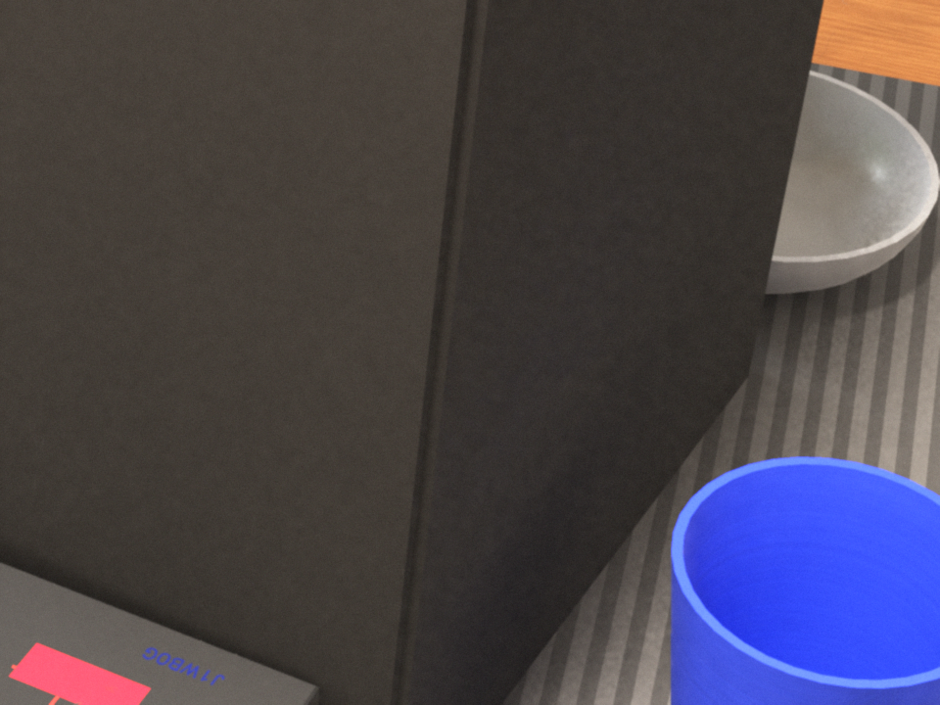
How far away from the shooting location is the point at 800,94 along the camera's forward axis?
898 millimetres

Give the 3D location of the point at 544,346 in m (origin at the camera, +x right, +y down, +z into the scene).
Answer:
(0.020, -0.002, 0.746)

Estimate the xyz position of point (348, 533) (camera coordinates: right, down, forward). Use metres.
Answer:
(-0.032, 0.047, 0.721)

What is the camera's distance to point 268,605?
0.75 metres

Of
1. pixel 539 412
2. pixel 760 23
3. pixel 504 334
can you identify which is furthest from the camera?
pixel 760 23

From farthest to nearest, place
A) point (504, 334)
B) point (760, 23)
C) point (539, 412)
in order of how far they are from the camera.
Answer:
point (760, 23), point (539, 412), point (504, 334)

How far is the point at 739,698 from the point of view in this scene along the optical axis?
2.404ft

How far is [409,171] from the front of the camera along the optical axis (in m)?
0.65

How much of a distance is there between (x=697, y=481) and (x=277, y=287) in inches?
10.98

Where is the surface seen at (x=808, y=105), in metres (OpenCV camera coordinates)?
(0.131, -0.096, 1.071)

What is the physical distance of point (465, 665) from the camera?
2.585 ft

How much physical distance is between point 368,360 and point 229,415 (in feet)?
0.17

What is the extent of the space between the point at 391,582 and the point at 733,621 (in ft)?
0.42

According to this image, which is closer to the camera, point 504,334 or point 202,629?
point 504,334

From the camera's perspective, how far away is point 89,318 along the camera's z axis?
2.379ft

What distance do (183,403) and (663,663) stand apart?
8.17 inches

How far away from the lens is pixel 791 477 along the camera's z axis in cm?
78.3

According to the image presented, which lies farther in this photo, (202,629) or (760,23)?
(760,23)

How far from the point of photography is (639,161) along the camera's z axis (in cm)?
76.3

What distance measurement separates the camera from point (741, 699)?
732 millimetres

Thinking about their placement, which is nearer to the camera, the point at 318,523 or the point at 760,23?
the point at 318,523

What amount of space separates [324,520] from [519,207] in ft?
0.33

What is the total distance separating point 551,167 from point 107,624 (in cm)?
18.6
